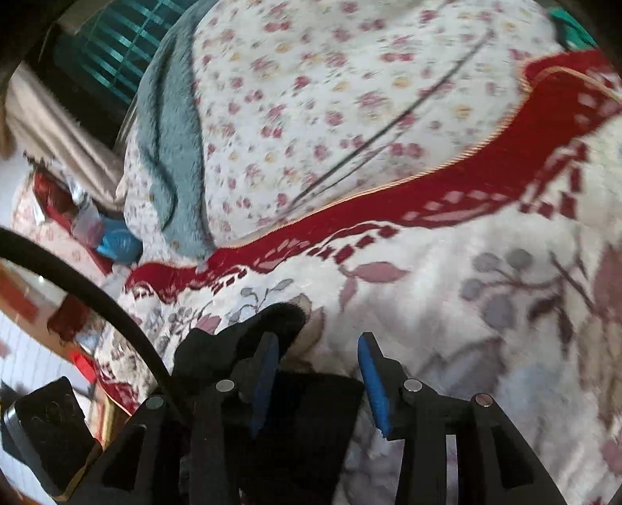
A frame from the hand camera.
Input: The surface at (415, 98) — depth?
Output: That's 10.6 inches.
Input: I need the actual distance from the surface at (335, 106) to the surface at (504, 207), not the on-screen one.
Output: Just about 11.1 inches.
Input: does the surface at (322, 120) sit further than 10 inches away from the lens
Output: Yep
